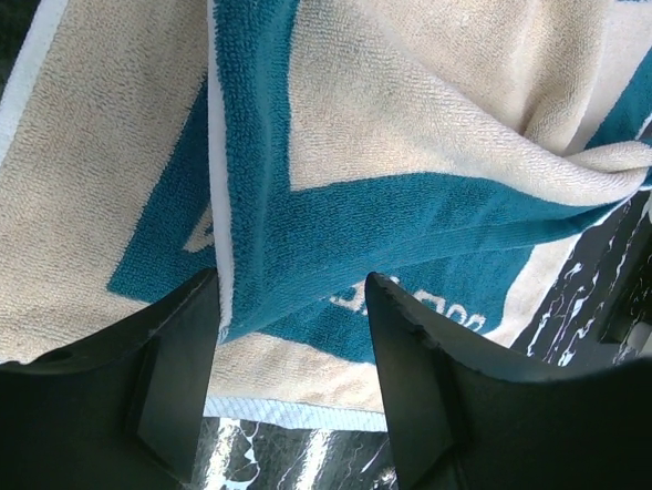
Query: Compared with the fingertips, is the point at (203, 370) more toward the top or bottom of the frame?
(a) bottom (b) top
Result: (a)
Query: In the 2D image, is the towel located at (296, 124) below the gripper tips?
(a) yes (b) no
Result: (b)
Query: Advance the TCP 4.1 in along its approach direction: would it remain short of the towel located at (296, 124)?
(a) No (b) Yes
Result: (a)
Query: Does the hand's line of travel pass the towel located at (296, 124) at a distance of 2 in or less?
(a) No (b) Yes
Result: (b)
